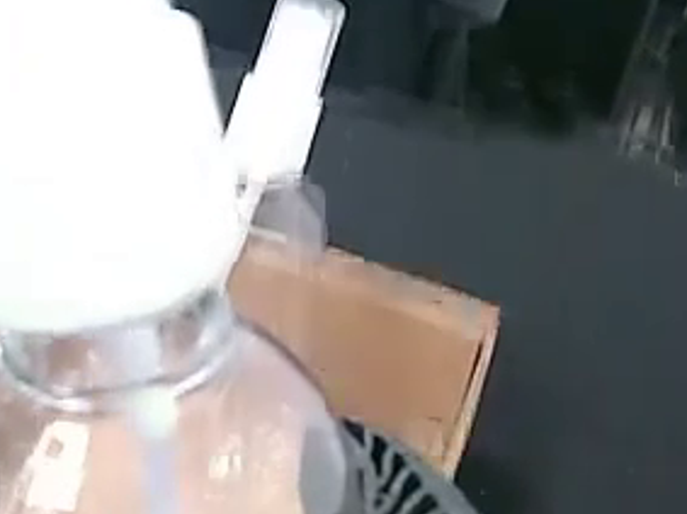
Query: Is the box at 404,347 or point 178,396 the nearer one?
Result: point 178,396
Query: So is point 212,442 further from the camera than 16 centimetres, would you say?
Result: No.
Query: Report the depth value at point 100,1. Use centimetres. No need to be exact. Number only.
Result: 8
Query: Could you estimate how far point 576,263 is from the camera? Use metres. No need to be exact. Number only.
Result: 0.42
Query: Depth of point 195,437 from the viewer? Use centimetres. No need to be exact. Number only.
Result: 10
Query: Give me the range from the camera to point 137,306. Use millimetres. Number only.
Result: 90
